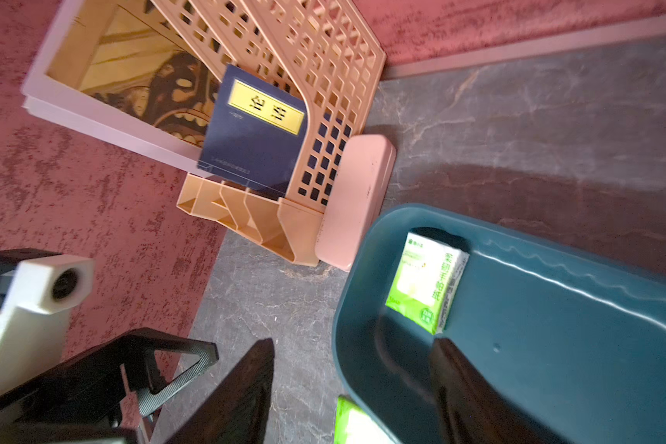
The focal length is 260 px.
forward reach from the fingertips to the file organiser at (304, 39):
0.291 m
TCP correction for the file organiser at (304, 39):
Left by 0.055 m, up by 0.114 m
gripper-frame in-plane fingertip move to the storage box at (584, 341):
Right by 0.170 m, down by 0.077 m
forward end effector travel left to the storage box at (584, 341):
0.066 m
